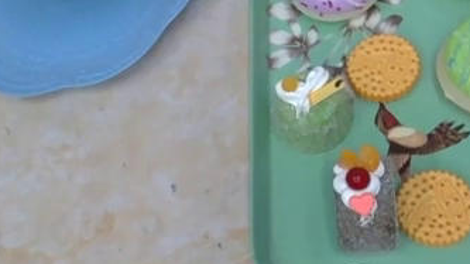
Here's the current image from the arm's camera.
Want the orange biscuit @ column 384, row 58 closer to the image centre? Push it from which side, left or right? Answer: right
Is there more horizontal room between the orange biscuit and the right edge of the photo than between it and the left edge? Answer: no
